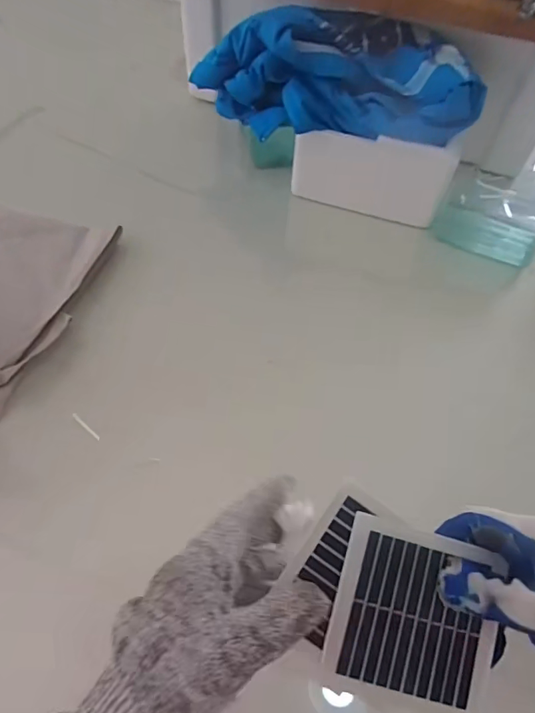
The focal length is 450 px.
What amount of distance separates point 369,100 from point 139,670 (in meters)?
0.587

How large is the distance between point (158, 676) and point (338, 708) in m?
0.314

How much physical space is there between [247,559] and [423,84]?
1.815 feet

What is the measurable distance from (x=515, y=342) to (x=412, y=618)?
0.425 meters

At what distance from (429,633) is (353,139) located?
0.516m

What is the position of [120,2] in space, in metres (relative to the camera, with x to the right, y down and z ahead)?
(-0.439, -1.058, 1.342)

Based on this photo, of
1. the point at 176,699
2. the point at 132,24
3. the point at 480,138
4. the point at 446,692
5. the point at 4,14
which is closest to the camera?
the point at 176,699

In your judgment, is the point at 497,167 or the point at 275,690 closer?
the point at 275,690

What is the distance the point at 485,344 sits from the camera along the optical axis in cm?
57.8

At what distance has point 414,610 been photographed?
257mm

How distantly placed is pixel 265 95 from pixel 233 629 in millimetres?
581

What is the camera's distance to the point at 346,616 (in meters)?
0.254

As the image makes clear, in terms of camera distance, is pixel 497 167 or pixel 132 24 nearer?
pixel 497 167

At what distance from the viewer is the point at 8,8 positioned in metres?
1.163

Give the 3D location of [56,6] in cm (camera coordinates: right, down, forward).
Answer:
(-58.0, -96.1, 123.7)

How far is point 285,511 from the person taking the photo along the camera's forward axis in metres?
0.287

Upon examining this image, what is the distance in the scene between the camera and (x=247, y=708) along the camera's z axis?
42.7 cm

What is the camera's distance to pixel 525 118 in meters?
0.604

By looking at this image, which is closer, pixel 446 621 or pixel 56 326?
pixel 446 621

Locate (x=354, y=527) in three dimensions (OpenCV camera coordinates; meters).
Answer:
(0.051, 0.100, 0.261)

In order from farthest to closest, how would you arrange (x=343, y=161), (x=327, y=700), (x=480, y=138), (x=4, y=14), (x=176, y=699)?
(x=4, y=14) → (x=480, y=138) → (x=343, y=161) → (x=327, y=700) → (x=176, y=699)

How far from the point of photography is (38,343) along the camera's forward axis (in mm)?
449

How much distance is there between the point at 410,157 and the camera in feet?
1.774
